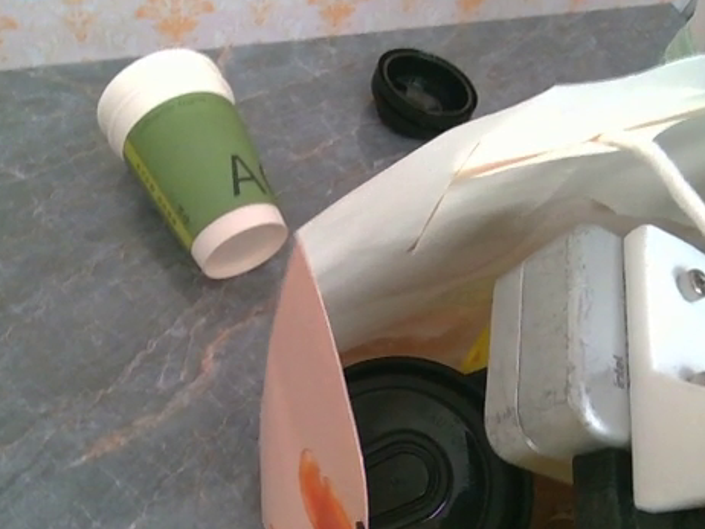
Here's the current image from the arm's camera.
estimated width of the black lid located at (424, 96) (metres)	0.085
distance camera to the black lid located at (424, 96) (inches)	20.4
